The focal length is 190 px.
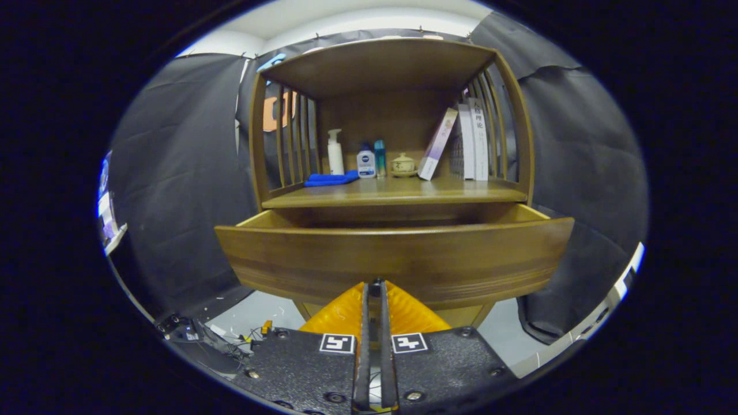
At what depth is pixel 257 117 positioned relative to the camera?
299 millimetres

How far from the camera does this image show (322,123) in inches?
23.41

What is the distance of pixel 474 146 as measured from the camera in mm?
404

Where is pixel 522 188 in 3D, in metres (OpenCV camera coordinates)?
(0.281, -0.048, 0.265)

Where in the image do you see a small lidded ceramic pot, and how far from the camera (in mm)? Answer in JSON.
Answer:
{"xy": [403, 165], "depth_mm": 544}

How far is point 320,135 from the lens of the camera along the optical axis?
611 millimetres

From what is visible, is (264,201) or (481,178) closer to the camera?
(264,201)

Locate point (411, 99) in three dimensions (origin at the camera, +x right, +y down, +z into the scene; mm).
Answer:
(128, -438, 521)

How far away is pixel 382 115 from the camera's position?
56.1cm

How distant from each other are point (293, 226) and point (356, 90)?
0.538 meters

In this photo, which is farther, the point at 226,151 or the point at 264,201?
the point at 226,151

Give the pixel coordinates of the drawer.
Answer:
(398, 259)

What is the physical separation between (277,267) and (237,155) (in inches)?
47.08

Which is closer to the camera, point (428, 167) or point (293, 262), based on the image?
point (293, 262)

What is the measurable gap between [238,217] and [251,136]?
0.950 m

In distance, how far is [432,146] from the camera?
0.443m

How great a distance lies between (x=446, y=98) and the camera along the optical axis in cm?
49.6

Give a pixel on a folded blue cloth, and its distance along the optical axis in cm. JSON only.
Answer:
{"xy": [330, 180], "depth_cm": 51.8}

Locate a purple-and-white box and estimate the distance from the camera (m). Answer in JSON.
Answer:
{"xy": [437, 144], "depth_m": 0.435}

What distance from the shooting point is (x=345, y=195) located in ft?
1.156

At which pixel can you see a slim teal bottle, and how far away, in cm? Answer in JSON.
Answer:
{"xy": [380, 157], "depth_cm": 58.6}

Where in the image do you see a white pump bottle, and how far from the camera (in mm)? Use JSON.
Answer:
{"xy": [335, 151], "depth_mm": 553}

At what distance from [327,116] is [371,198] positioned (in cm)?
49.2
